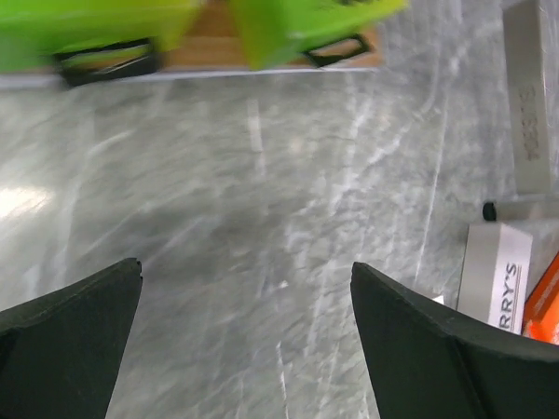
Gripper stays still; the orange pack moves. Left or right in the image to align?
left

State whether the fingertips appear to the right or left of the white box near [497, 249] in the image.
left

